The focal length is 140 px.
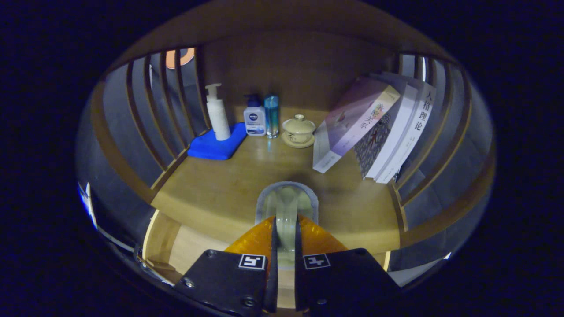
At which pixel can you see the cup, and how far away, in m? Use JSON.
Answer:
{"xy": [299, 130], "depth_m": 0.317}

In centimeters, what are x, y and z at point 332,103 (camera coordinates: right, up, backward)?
(11.9, 16.8, -32.5)

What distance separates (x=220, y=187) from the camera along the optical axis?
0.259 metres

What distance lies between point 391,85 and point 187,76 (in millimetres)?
467

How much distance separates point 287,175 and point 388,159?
214mm

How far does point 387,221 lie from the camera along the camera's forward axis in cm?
19.3

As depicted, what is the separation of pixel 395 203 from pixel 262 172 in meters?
0.298

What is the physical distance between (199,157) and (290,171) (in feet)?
0.785

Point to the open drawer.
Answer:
(176, 246)

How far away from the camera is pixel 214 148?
321mm

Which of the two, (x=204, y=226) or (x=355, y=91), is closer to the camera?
(x=204, y=226)

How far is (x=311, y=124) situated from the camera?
34.0 cm

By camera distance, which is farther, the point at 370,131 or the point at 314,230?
the point at 370,131

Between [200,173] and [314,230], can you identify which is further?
[200,173]

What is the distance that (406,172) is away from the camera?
0.669 ft

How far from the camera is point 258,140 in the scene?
39.0 cm

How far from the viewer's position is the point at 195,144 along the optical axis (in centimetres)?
32.1

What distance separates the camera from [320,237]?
94 mm

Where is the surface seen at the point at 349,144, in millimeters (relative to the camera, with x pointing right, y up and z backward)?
(112, 33, -232)
